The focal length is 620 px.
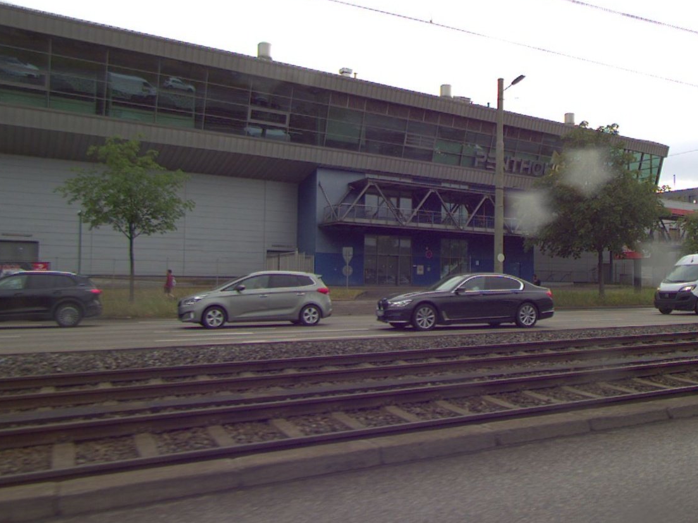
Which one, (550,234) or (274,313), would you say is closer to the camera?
(274,313)

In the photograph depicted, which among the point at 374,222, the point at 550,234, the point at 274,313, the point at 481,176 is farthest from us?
the point at 481,176

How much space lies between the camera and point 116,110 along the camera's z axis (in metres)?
40.9

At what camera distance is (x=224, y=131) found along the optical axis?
1719 inches

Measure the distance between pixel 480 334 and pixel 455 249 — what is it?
138 ft

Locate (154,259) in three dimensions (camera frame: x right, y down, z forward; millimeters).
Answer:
(-13547, -142, 45656)

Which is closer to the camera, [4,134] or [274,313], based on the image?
[274,313]

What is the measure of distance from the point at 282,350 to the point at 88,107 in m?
34.3

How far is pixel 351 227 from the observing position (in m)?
49.0

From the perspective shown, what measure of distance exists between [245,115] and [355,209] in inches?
428

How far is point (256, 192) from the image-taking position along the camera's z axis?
49157mm

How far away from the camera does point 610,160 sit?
33.4 metres

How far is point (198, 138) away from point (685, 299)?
1253 inches

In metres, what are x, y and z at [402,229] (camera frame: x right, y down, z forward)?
(4.45, -2.56, 51.26)

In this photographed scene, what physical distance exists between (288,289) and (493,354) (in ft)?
31.8

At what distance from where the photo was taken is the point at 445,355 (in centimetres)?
1093

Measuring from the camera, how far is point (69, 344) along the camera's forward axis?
40.3ft

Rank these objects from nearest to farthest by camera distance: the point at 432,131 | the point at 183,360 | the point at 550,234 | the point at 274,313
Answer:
the point at 183,360 → the point at 274,313 → the point at 550,234 → the point at 432,131

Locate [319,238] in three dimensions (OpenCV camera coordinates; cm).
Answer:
(-211, -172, 4781)

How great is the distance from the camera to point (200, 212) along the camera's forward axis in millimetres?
47124

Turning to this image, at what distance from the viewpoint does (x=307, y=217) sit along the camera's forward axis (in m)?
48.4

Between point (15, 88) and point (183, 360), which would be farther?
point (15, 88)

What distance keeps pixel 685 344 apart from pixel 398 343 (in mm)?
5579
